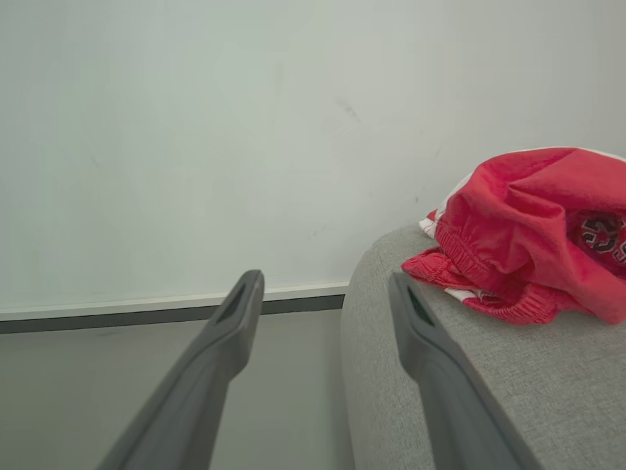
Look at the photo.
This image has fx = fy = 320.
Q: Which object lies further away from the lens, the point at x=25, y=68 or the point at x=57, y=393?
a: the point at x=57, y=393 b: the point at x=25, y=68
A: a
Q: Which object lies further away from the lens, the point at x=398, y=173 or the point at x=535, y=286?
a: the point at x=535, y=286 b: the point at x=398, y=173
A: b
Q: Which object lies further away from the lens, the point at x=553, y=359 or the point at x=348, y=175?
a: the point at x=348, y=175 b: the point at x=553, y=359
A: a
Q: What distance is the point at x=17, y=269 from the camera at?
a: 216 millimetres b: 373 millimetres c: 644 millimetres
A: c
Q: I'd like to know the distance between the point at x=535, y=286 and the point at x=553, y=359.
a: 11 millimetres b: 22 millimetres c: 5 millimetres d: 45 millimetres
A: d
